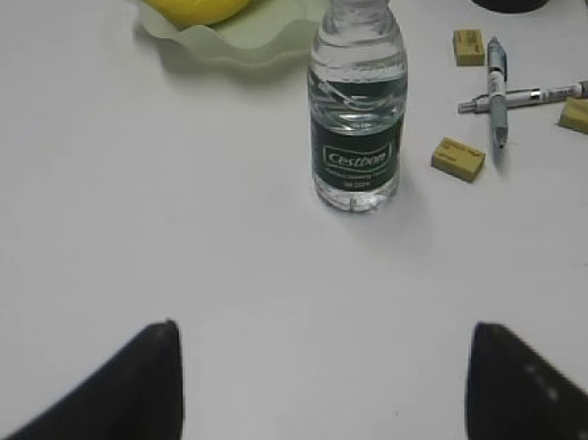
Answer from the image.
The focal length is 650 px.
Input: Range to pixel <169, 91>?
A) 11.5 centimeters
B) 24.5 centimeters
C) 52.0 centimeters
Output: C
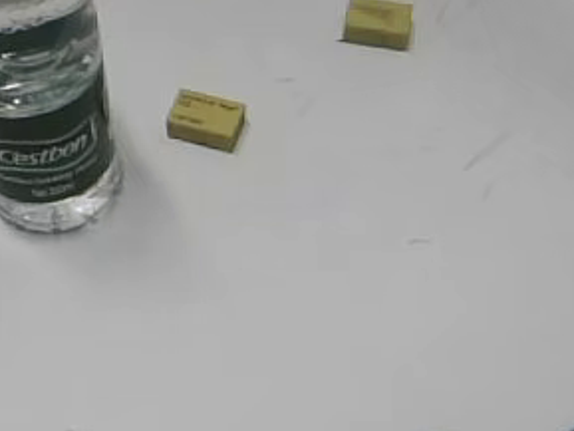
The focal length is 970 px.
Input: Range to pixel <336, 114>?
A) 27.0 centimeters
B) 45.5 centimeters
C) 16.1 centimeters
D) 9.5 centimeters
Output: B
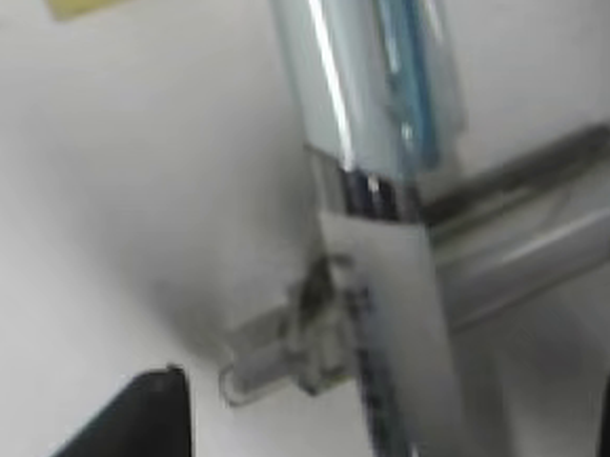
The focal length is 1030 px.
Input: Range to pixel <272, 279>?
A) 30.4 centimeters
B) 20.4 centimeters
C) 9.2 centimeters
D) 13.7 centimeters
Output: D
